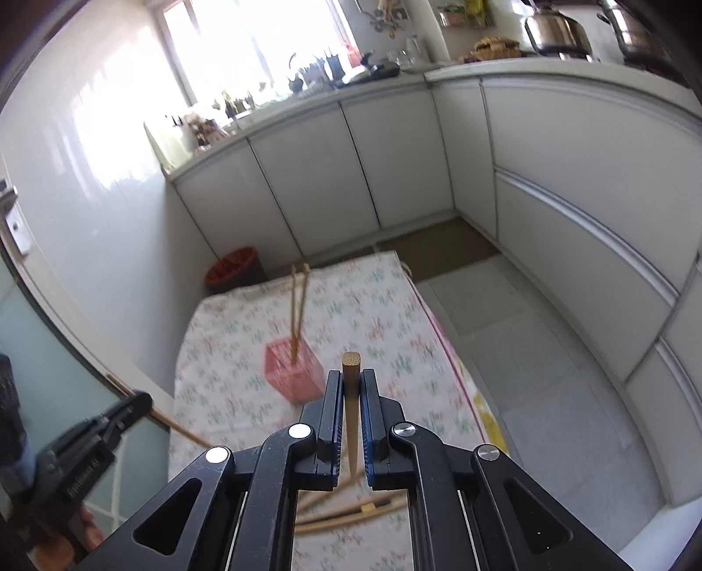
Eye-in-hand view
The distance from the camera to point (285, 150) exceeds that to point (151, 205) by 19 centimeters.
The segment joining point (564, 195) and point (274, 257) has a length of 121 centimeters.
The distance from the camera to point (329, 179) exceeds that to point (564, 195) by 58 centimeters.
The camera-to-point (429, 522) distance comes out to 4 centimeters.
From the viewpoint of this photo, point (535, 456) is 48 centimeters away.
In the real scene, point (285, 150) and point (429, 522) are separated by 118 centimeters, point to point.
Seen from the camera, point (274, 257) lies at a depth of 126 centimeters.
